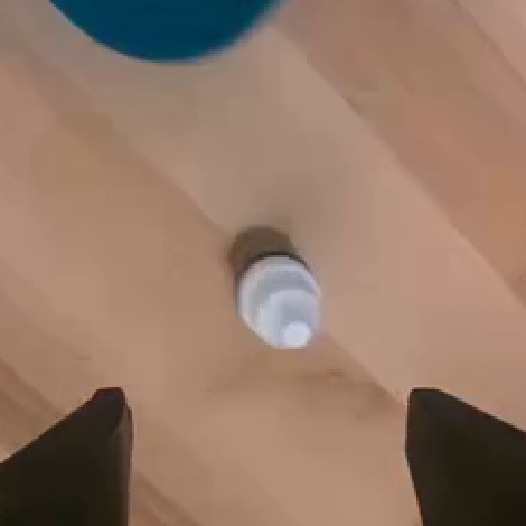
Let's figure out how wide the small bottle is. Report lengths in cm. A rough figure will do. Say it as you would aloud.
two centimetres
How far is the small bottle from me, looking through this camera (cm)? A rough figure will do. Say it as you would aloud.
seventeen centimetres
